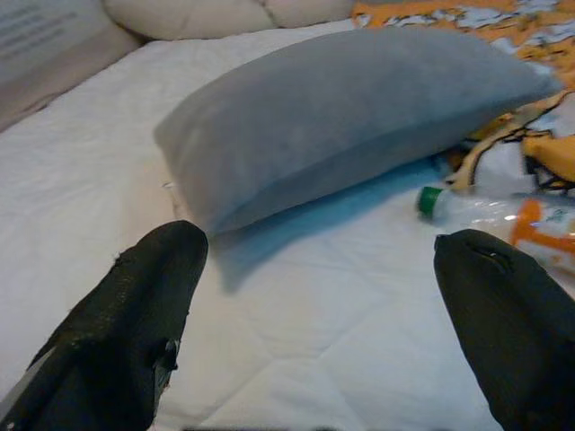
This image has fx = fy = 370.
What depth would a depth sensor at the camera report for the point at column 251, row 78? 360 mm
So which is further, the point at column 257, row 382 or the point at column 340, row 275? the point at column 340, row 275
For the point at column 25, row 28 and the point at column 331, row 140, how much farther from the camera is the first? 501 mm
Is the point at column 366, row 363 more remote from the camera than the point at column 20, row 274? no
